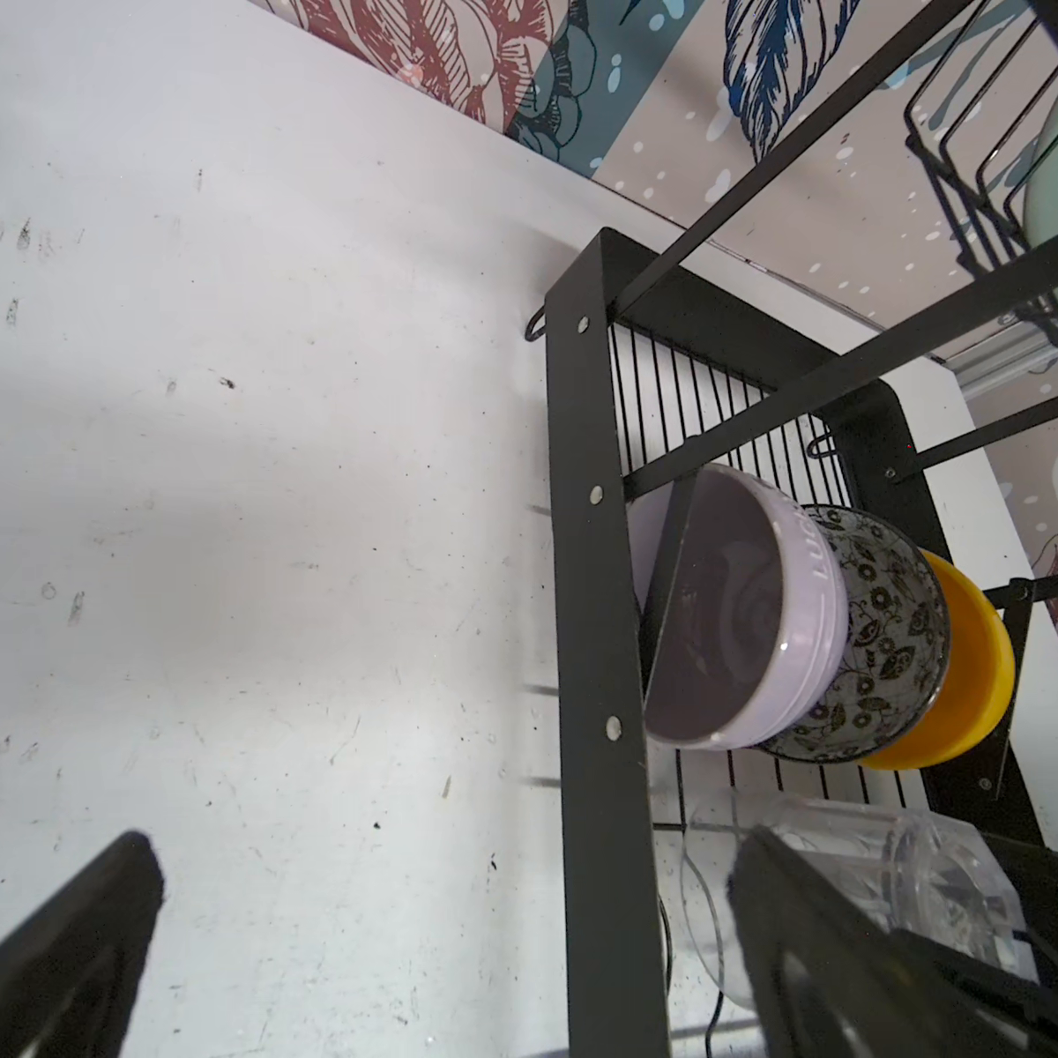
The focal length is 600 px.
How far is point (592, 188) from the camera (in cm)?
47.4
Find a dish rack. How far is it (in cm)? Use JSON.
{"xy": [783, 398], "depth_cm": 19.7}
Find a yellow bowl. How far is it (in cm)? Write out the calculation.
Location: (971, 703)
Edges: (925, 766), (978, 588)
Size in the image = sqrt((978 - 925)**2 + (766 - 588)**2) = 186 px
Physical size ~ 8.3 cm
Depth = focal length * physical size / size in the image = 600 * 8.3 / 186 = 26.8 cm
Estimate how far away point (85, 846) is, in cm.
19.2
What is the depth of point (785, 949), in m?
0.079
